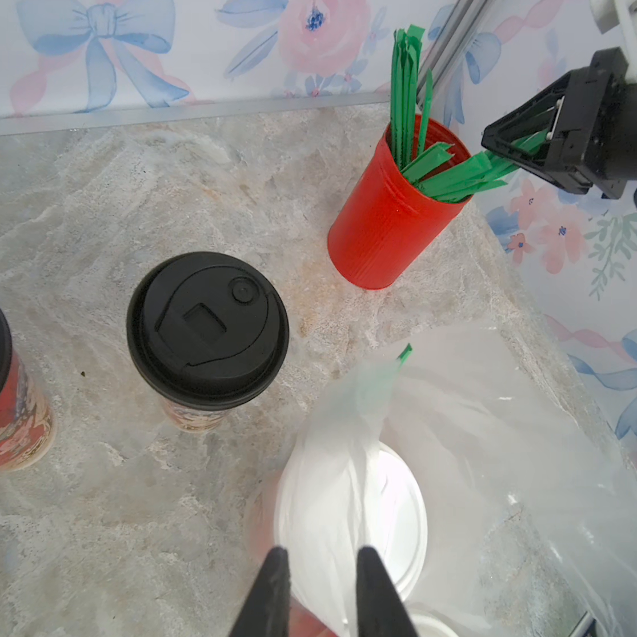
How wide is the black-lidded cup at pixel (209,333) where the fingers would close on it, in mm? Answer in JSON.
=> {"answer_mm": 84}
